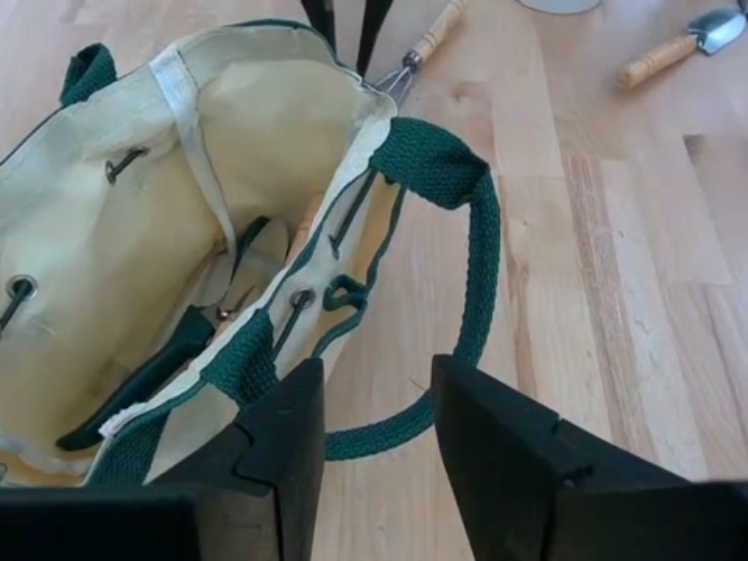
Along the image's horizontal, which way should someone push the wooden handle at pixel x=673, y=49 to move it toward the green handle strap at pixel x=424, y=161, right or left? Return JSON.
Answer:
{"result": "left"}
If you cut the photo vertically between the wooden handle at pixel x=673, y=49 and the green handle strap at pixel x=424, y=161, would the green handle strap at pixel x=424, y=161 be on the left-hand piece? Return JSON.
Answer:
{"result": "yes"}
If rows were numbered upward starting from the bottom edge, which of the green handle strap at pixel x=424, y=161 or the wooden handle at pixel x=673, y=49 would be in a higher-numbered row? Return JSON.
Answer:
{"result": "the wooden handle"}
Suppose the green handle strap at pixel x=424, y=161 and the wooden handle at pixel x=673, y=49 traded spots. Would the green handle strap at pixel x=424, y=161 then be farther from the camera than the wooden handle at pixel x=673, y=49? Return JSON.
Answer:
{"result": "yes"}
